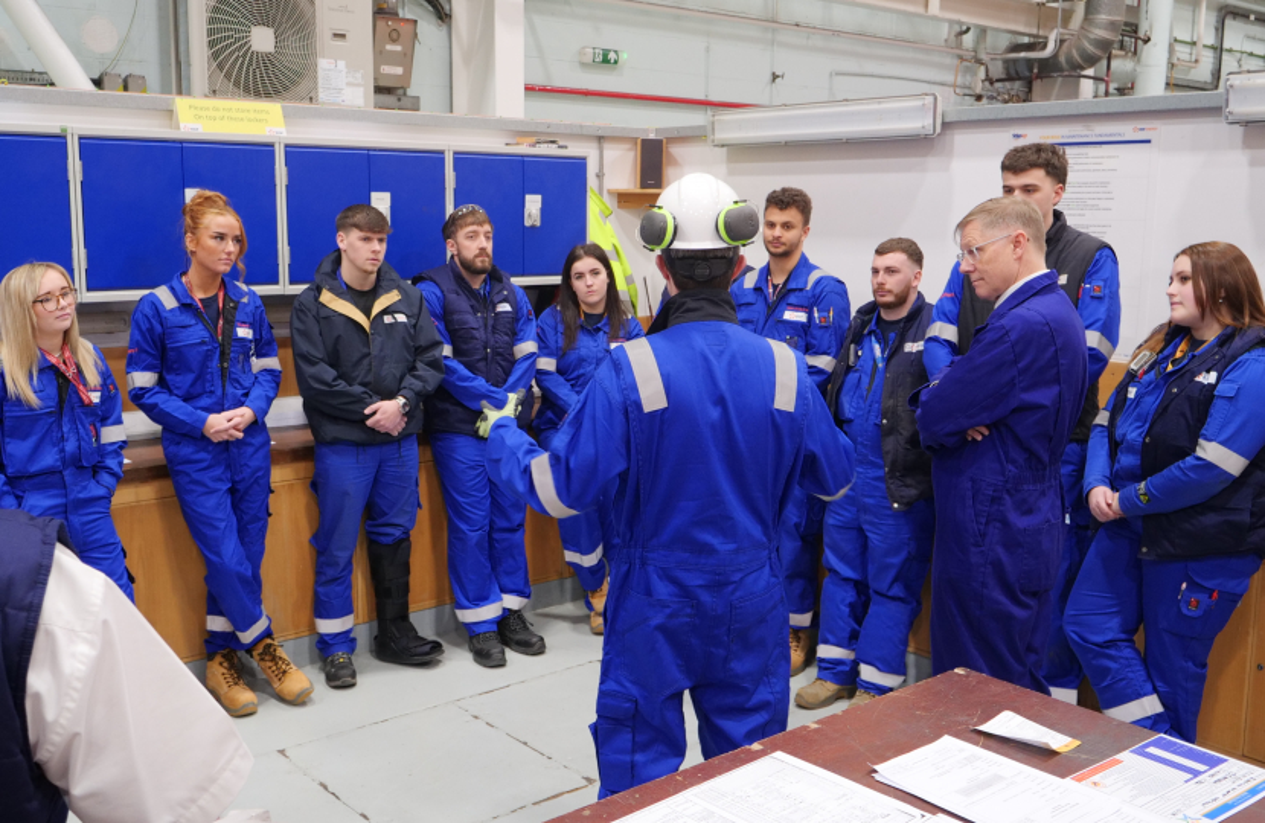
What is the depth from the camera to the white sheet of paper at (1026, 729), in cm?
173.2
